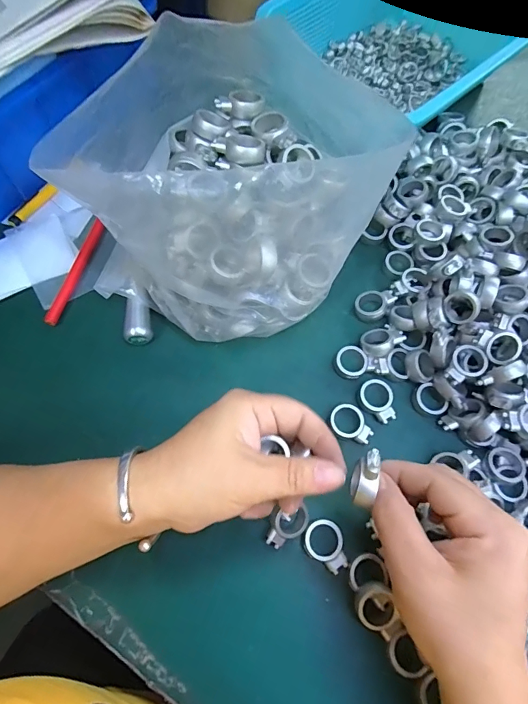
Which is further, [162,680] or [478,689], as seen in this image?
[162,680]

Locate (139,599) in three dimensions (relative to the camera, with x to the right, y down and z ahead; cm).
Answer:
(-8.0, 16.0, 26.1)

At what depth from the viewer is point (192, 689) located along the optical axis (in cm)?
24.5

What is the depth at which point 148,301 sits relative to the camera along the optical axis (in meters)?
0.32

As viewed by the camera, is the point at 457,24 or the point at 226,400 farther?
the point at 457,24

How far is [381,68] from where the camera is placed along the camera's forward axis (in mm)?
437

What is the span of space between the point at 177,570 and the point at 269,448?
0.11 metres

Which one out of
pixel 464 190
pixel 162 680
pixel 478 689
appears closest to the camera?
pixel 478 689

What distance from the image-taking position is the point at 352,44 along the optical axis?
449 mm

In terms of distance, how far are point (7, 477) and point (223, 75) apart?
284 millimetres

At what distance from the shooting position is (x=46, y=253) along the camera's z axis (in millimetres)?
343

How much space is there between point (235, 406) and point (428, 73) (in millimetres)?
444

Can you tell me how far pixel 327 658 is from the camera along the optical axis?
0.26 meters

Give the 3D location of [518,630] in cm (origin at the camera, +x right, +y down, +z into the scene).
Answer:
(11.4, 12.5, 18.2)

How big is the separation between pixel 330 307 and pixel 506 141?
9.45 inches

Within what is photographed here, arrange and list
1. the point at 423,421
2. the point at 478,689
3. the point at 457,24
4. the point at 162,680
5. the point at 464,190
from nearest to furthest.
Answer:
the point at 478,689 < the point at 162,680 < the point at 423,421 < the point at 464,190 < the point at 457,24

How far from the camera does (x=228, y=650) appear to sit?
25.4cm

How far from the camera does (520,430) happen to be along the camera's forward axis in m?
0.28

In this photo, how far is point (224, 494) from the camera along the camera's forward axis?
0.676ft

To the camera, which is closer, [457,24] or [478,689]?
[478,689]

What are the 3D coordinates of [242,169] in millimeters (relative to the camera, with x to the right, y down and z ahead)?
(-14, -116, 258)

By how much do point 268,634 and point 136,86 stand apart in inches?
14.04

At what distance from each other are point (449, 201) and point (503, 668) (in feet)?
1.09
